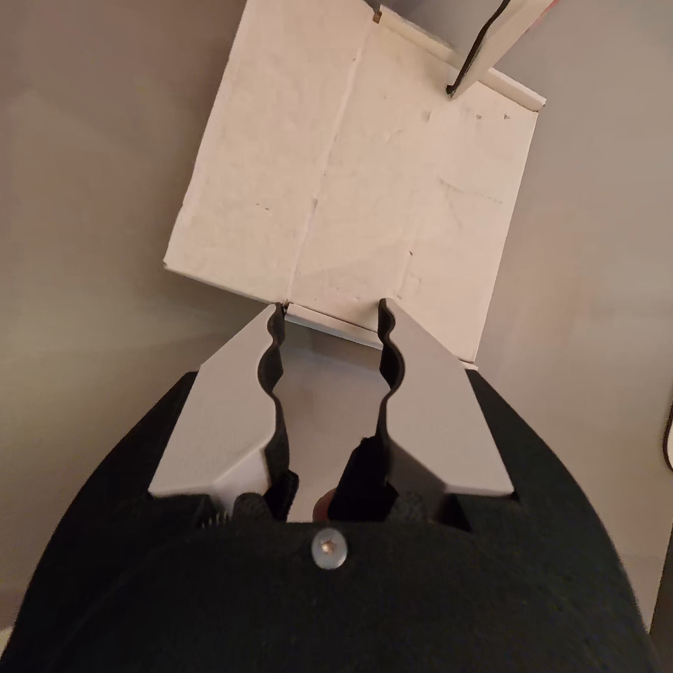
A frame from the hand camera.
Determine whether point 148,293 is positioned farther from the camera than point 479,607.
Yes.
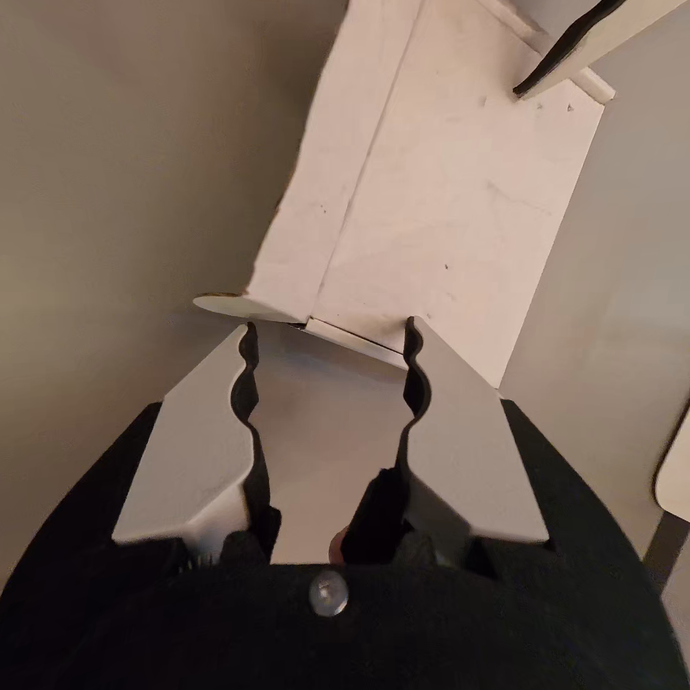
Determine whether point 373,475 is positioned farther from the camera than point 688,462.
No.
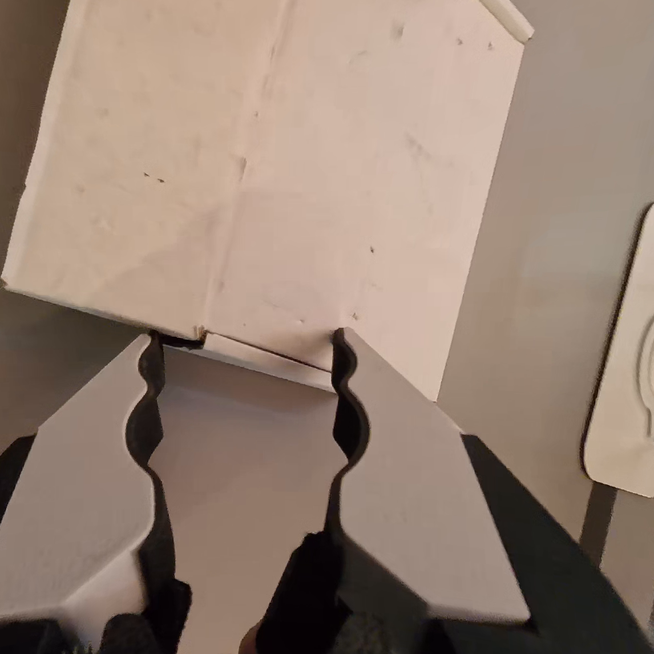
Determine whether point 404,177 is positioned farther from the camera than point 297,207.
Yes.
